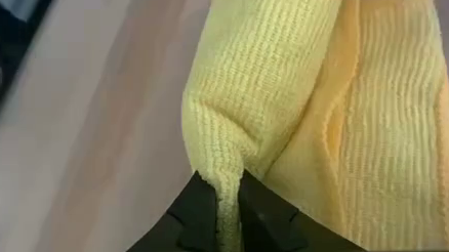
(1) Measure the sideways offset of the towel at (318, 96) from the jaws. [centimetres] Number only. Count right as positive.
Solution: +2.8
(2) Before grasping, in my camera's picture, do I need to go up or down to point straight at the towel at (318, 96)?
Solution: up
(3) From this vantage point, how far off is the towel at (318, 96)? [centimetres] Number only.
Solution: 10.5
